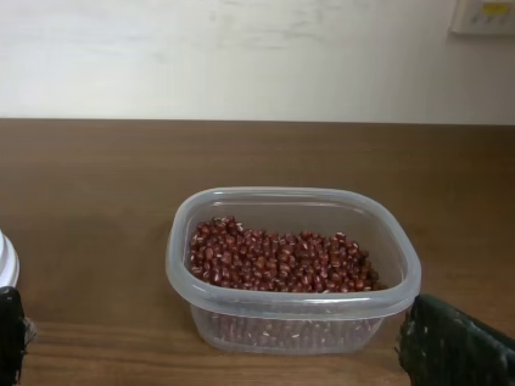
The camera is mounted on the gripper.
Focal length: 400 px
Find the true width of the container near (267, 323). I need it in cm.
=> 15.6 cm.
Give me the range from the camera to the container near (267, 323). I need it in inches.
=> 9.5 in.
